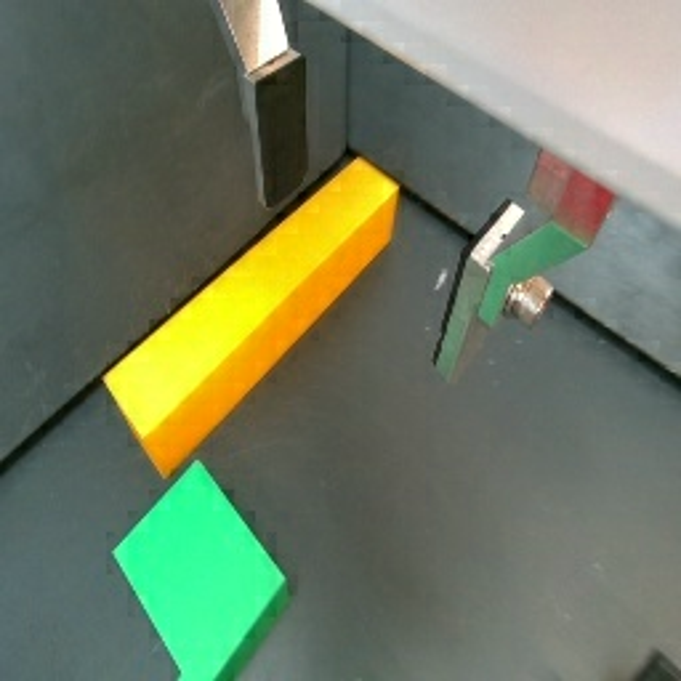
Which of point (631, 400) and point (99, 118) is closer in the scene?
point (99, 118)

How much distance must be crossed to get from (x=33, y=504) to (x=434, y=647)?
208 millimetres

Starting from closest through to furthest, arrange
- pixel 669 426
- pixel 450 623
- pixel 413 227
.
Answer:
pixel 450 623
pixel 669 426
pixel 413 227

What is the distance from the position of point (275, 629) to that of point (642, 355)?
0.263m

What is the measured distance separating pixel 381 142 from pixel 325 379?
0.570 ft

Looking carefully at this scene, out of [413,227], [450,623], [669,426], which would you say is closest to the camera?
[450,623]

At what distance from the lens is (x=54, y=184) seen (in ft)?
0.642

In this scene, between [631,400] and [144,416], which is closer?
[144,416]

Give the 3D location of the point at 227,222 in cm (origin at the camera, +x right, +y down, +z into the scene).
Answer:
(-7.2, -6.3, 28.6)

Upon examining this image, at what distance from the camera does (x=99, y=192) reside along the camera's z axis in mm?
217

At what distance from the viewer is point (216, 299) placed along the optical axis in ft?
0.765

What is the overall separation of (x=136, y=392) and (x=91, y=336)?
58 mm

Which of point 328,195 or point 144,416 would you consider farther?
point 328,195

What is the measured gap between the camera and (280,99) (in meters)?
0.125

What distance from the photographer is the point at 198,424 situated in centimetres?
22.3

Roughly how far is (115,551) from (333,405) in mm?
124

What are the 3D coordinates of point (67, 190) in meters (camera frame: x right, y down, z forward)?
(-0.130, -0.056, 0.202)

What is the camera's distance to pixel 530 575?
206 mm

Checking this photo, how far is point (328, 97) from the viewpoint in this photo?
321mm

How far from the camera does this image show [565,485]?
0.753ft

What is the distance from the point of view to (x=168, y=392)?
0.205m

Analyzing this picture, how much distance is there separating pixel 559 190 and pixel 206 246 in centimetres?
23.0

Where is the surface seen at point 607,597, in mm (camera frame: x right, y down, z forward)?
(136, 94, 203)
